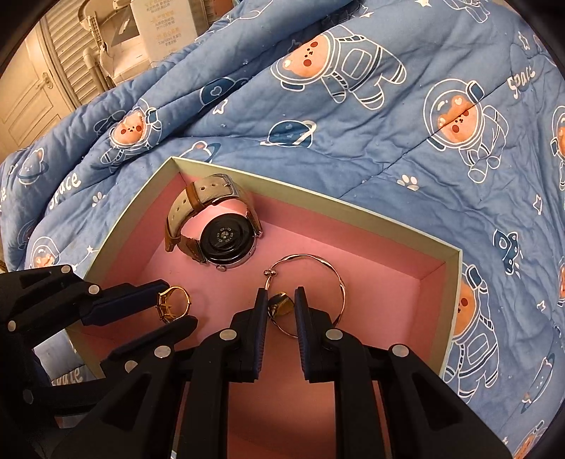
pixel (303, 154) distance from viewpoint = 18.5 cm
pixel (343, 98) distance from viewpoint = 15.4 cm
sensor-to-pixel (303, 243) distance = 14.8 cm
